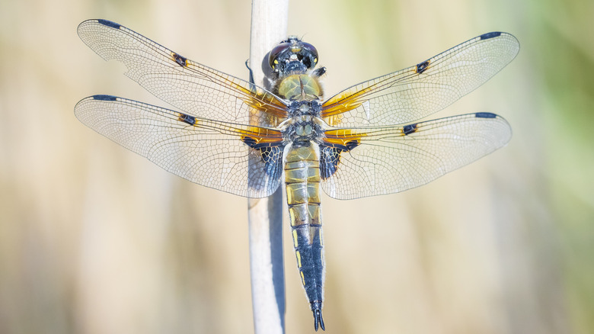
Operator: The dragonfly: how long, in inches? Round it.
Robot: 3
